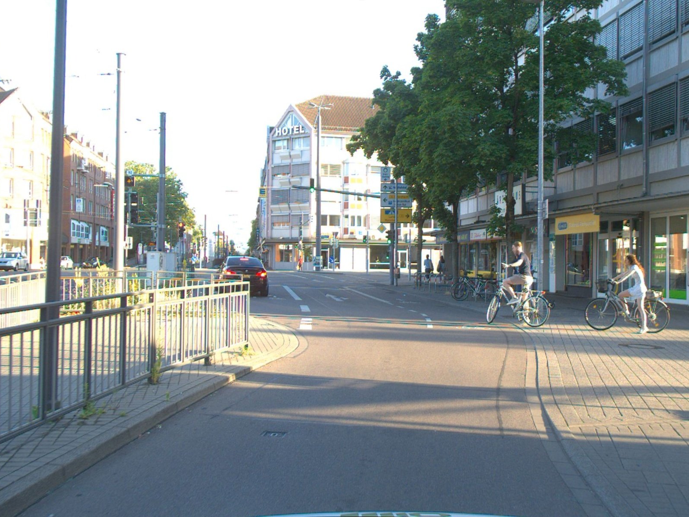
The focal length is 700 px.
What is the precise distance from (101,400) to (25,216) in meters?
80.7

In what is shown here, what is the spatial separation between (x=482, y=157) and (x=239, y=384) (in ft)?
48.8

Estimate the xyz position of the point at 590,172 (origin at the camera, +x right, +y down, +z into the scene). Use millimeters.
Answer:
(9721, -3220, 27250)

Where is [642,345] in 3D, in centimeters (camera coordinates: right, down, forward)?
(544, 152, 1260)

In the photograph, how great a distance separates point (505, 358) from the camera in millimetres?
10576

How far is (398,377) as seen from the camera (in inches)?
339

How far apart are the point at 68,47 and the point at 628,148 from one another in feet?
74.5

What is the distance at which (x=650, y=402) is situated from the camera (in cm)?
742

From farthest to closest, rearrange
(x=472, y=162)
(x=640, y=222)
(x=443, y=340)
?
(x=640, y=222), (x=472, y=162), (x=443, y=340)

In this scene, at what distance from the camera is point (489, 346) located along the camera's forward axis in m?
11.9

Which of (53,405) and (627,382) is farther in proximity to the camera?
(627,382)

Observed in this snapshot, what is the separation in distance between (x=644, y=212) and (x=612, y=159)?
316 cm

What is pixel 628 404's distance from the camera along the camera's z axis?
737 cm

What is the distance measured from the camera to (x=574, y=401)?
294 inches

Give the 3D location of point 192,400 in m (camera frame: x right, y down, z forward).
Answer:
(-1.49, 1.32, 6.85)

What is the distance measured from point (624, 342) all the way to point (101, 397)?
33.3ft

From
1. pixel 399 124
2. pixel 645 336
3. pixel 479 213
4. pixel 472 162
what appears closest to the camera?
pixel 645 336

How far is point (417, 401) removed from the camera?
24.0 feet

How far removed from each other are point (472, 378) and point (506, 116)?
14239 millimetres

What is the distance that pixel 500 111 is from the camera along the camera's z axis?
75.8ft

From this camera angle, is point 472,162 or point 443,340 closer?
point 443,340

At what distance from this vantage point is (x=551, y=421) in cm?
664

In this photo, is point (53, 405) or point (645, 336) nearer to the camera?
point (53, 405)
